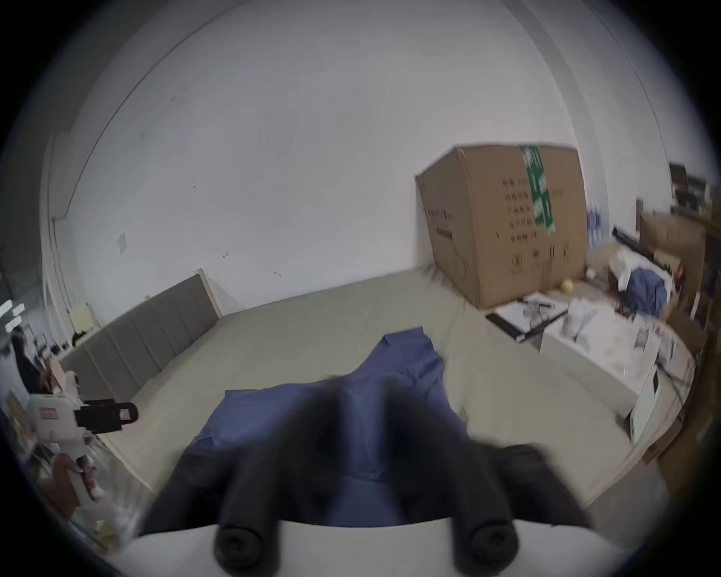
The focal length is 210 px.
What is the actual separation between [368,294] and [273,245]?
0.652 meters

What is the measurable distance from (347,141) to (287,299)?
1.010m

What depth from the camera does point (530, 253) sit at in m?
0.531

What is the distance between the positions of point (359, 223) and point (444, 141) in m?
0.686

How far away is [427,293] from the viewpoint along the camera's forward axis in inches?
34.47

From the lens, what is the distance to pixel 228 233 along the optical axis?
3.910ft

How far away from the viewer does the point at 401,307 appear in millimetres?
811

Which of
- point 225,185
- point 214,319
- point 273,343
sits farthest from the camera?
point 214,319

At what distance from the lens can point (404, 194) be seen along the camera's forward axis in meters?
1.078

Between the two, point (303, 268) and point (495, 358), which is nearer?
point (495, 358)

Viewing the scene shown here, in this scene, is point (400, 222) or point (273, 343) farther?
point (400, 222)

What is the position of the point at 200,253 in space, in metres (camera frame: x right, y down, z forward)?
(-1.144, -0.252, 1.243)

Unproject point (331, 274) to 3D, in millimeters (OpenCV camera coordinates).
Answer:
(-168, -84, 1253)

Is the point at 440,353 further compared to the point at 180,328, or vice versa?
the point at 180,328

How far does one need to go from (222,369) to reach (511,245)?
3.642 ft

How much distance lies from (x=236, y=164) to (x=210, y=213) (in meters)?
0.372

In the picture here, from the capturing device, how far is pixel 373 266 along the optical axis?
1.223 metres

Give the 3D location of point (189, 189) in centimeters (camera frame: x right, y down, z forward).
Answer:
(-121.2, -70.2, 108.8)

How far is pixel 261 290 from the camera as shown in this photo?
131.1 cm

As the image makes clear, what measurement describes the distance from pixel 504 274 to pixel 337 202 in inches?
35.46

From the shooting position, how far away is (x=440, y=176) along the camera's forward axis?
0.680 meters

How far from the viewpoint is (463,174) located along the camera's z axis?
0.489 metres

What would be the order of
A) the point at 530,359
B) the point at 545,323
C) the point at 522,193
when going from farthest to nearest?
the point at 522,193, the point at 545,323, the point at 530,359
